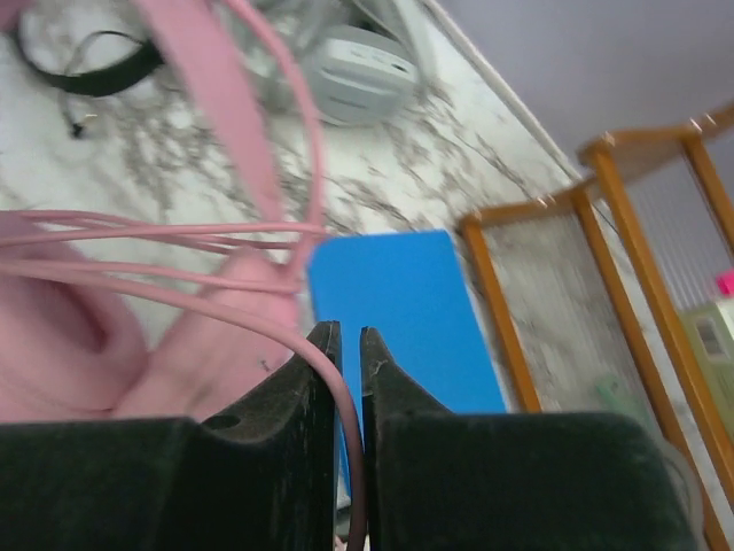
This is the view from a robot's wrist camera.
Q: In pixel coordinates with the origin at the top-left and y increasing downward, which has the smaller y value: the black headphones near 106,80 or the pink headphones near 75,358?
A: the black headphones
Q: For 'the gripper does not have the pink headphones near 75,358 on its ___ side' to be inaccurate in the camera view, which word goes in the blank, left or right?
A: left
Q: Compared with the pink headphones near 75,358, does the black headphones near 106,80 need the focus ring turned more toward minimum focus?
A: no
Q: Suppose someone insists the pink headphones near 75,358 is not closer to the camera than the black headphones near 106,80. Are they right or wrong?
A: wrong
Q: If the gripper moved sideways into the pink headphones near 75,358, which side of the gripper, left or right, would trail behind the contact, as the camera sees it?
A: right
